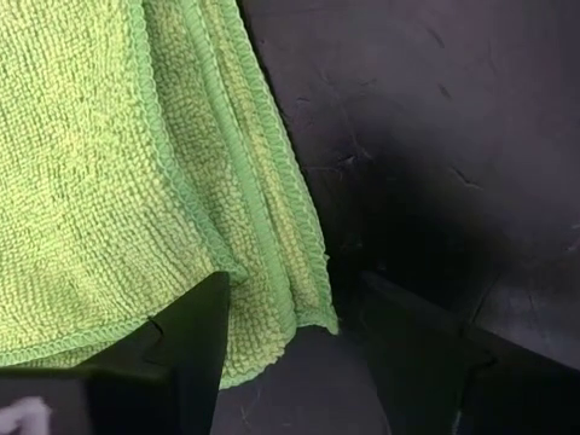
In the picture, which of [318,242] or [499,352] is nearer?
[499,352]

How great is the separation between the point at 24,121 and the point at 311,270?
9.3 centimetres

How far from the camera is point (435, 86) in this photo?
9.5 centimetres

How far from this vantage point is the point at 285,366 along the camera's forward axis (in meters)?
0.112

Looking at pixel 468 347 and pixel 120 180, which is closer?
pixel 468 347

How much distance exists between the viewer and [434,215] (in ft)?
0.328

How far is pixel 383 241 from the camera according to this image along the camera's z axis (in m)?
0.102

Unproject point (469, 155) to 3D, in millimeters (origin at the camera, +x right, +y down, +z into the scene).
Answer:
(42, -15, 97)

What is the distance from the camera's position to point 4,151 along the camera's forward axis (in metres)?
0.108

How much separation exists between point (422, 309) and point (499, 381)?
0.026m

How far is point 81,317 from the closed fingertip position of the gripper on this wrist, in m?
0.062

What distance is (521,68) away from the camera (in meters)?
0.092

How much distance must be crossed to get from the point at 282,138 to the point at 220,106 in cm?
1.8

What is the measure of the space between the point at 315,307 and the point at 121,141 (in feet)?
0.223

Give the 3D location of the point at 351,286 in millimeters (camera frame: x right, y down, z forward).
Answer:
(16, 18, 106)

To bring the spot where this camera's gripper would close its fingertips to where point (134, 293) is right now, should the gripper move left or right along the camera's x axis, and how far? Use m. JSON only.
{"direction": "left", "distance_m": 0.044}

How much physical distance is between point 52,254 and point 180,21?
0.075 meters

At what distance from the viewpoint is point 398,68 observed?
0.315ft

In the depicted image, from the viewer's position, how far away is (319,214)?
104 mm

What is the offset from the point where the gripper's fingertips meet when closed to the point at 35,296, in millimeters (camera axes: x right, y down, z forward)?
(-76, 4, 1)

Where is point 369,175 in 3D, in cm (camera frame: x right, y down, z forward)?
(2.0, -1.0, 10.1)

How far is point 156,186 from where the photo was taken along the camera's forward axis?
99 mm

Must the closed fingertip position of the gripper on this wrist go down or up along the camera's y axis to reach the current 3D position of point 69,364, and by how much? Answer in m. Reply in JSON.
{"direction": "down", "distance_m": 0.025}

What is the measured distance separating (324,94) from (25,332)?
11.1 cm
